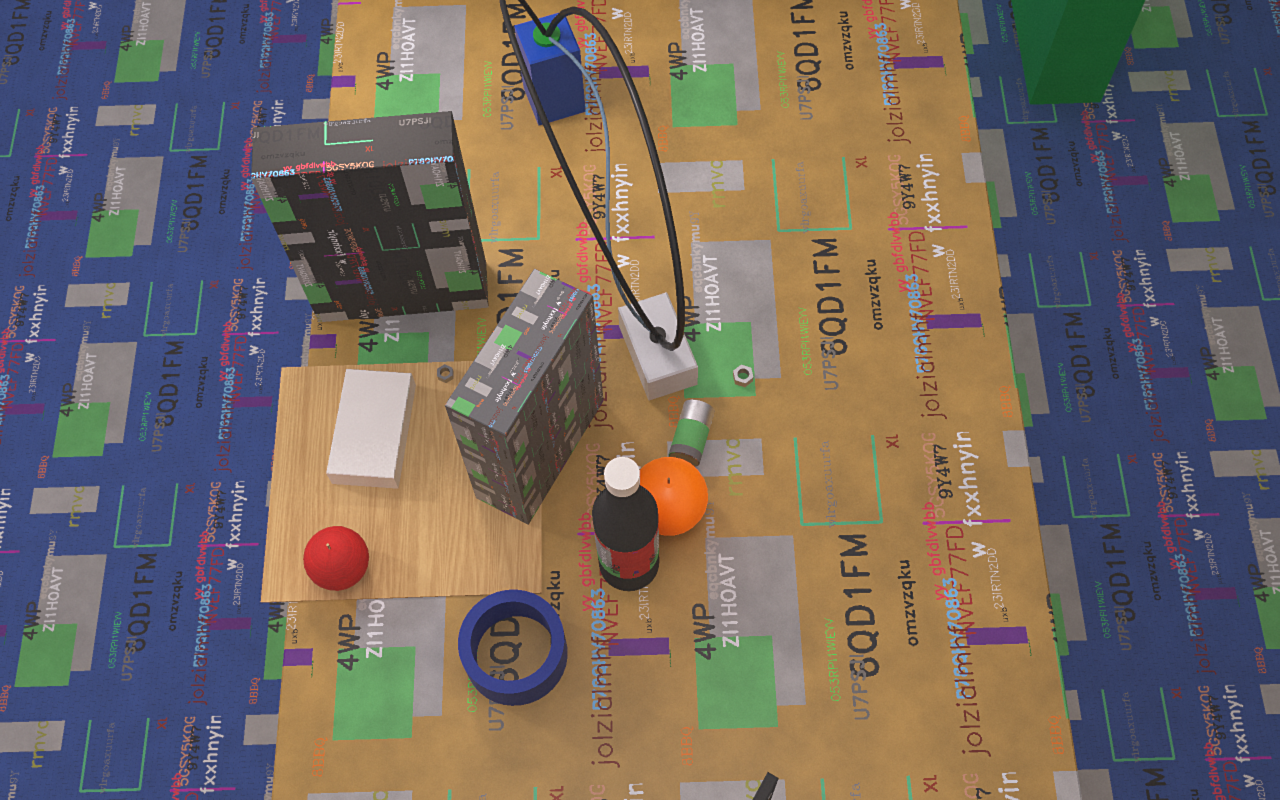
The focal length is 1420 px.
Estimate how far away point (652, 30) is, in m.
1.698
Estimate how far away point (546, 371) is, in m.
1.257
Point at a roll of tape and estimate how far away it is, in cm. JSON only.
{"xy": [495, 613], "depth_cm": 136.6}
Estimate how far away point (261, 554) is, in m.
2.346
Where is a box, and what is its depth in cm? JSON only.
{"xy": [373, 214], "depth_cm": 135.9}
